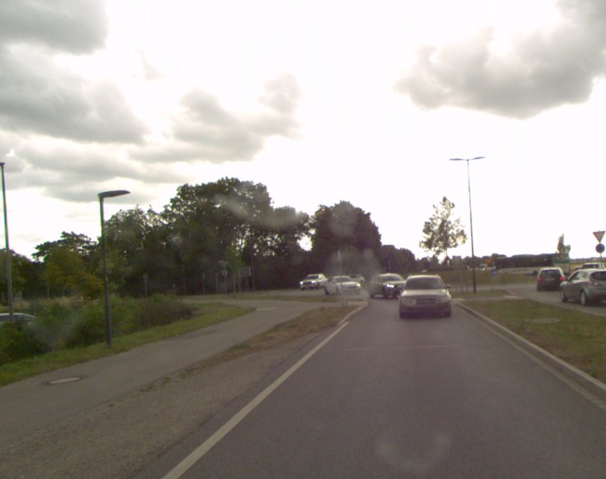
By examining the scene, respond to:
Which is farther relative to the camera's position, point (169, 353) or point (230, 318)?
point (230, 318)

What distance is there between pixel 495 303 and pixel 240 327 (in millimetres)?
10900

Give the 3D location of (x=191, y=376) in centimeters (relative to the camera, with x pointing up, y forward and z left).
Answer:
(-252, 922, 194)

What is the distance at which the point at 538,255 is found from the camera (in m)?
53.2

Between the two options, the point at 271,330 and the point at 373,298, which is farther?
the point at 373,298

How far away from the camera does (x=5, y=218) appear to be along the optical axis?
78.5 ft

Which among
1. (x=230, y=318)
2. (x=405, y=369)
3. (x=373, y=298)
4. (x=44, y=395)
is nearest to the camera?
(x=405, y=369)

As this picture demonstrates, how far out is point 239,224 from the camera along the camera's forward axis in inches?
3028

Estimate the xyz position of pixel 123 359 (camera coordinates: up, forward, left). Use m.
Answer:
(-2.86, 12.15, 4.03)

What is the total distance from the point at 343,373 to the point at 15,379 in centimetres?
687

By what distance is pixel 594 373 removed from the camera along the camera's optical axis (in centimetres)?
543

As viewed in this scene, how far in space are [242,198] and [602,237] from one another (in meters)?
50.0

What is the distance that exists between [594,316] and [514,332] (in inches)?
223

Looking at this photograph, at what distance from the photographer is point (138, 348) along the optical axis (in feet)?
45.5

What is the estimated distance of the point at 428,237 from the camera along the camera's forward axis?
50549mm

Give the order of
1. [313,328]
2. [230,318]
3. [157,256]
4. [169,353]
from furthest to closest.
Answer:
[157,256] > [230,318] > [313,328] > [169,353]

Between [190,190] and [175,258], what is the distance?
9.73 metres

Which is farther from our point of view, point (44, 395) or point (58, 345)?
point (58, 345)

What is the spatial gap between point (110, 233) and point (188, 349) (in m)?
74.9

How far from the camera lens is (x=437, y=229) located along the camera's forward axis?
4886cm

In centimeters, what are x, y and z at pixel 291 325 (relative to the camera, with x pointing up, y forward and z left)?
(-288, 1618, 27)

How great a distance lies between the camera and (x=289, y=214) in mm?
77223

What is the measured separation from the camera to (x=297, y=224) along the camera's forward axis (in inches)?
3102
